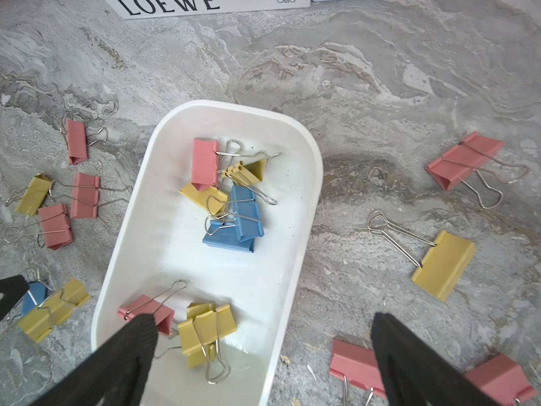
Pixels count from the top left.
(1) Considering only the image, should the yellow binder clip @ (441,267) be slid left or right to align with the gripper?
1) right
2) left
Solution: 2
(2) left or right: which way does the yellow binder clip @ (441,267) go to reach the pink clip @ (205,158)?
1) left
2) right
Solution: 1
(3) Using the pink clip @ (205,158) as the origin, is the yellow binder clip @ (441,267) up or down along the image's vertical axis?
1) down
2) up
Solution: 1
